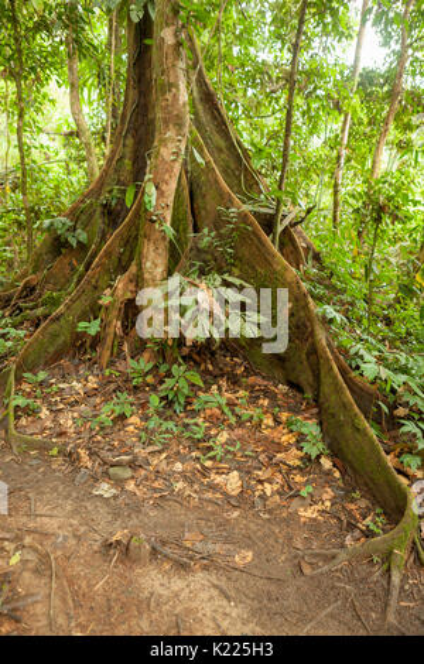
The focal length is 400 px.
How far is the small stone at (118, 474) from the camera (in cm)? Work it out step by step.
Endpoints: (107, 473), (132, 473)
True span ≈ 16.7 cm
Span in the image = 132 − 107 = 25 px
Depth = focal length × true span ÷ span in the image = 400 × 16.7 ÷ 25 = 267.2 cm
